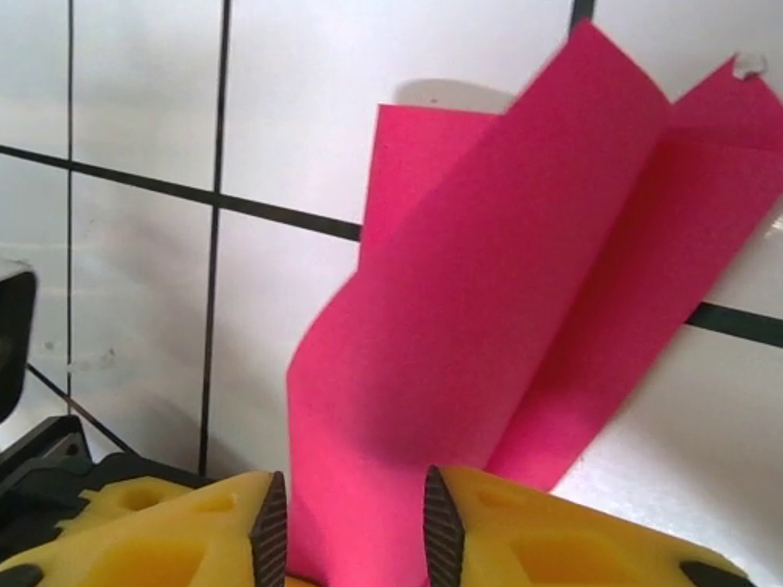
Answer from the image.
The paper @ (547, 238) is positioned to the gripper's right.
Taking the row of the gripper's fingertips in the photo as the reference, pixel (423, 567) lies below it.
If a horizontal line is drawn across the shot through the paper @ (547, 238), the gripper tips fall below it.
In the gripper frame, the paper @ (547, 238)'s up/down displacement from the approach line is 1.3 in up.
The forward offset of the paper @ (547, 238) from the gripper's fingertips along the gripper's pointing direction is 0.9 in.
